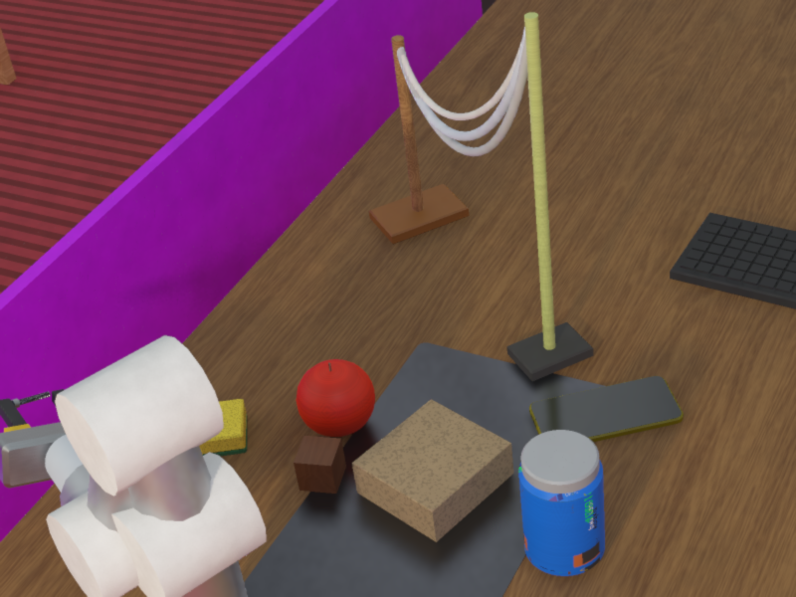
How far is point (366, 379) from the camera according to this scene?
4.796 ft

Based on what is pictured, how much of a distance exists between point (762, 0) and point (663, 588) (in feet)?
3.914

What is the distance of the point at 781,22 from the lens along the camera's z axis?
6.893ft

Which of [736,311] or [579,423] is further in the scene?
[736,311]

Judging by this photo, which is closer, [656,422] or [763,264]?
[656,422]

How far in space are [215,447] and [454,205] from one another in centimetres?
49.2

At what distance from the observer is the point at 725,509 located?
1.345 m

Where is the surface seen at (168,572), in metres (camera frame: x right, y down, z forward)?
(-0.178, 0.213, 1.080)

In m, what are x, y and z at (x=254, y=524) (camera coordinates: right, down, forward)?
(-0.116, 0.182, 1.117)

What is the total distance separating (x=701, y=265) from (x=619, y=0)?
0.735m

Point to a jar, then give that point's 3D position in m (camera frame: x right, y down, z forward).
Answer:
(562, 502), at (0.146, 0.182, 1.233)

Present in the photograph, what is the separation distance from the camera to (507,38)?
2.157 m

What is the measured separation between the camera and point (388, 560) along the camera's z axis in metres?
1.339

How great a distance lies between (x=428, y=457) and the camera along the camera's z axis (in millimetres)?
1383

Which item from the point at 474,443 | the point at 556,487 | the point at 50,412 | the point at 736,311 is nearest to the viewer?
the point at 556,487

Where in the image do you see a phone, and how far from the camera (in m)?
[610,410], 1.459 m

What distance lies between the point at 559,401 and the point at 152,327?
0.616 metres

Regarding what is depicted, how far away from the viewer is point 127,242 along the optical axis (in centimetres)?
175.0

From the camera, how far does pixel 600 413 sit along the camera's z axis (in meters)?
1.457
